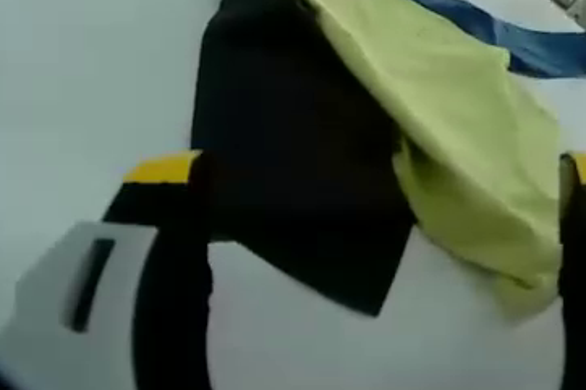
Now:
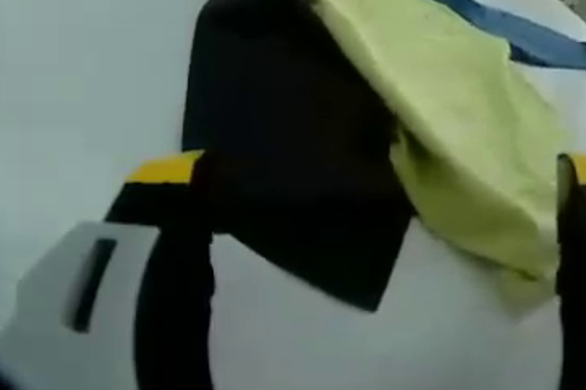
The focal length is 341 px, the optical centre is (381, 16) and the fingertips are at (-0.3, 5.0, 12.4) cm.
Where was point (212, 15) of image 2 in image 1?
[218, 29]
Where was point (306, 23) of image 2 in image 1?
[310, 36]
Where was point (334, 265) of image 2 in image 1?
[338, 272]
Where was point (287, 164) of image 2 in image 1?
[291, 173]
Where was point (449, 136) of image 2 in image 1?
[450, 145]
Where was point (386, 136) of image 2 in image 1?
[388, 146]
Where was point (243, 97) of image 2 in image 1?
[248, 110]
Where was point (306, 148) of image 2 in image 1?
[310, 157]
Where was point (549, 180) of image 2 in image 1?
[548, 189]
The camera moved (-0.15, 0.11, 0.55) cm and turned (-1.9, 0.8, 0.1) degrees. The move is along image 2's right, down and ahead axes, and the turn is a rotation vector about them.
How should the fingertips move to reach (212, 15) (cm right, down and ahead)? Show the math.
In image 1: (218, 29)
Lens distortion: too large to triangulate
Estimated depth ≈ 22.2 cm
Right of the camera ≈ -12.0 cm
Down from the camera ≈ -0.1 cm
From the fingertips = (right, down, depth) - fingertips = (-12.0, -0.1, 22.2) - (-0.3, 5.0, 12.4) = (-11.7, -5.1, 9.8) cm
Is that point where the fingertips would close? no
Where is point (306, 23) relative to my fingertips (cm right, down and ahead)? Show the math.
In image 1: (310, 36)
Lens distortion: small
With the camera's turn undone = (310, 36) rotated by (1.9, -0.8, -0.1) degrees = (305, 25)
Parallax in y = 25 - 23 = 2 px, too small to triangulate
Estimated depth ≈ 23.4 cm
Right of the camera = (x - centre x) · depth / focal length = (306 - 381) · 23.4 / 341 = -5.1 cm
Down from the camera = (y - centre y) · depth / focal length = (23 - 16) · 23.4 / 341 = 0.5 cm
From the fingertips = (right, down, depth) - fingertips = (-5.1, 0.5, 23.4) - (-0.3, 5.0, 12.4) = (-4.8, -4.5, 11.0) cm
Is that point where the fingertips would close? no
